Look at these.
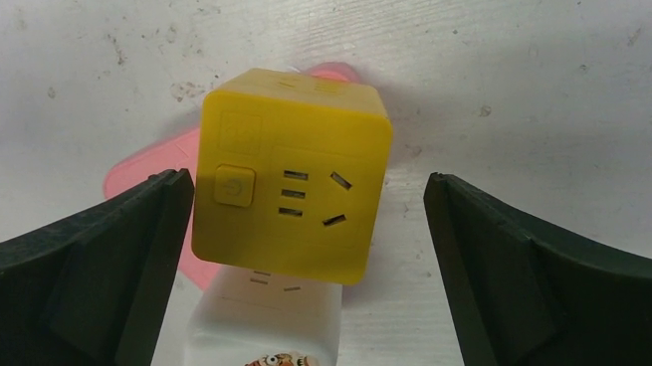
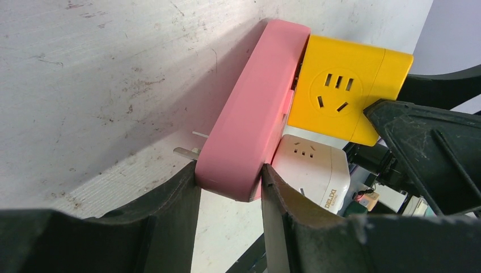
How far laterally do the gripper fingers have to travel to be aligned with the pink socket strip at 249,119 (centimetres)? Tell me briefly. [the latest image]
Looks like 1.1 cm right.
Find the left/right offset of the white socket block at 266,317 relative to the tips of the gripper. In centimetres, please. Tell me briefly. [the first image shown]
Approximately 1.6 cm left.
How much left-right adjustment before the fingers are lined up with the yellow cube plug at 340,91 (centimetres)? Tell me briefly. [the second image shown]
6.6 cm right, approximately.
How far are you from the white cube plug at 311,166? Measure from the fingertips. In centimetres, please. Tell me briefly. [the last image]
6.8 cm away.
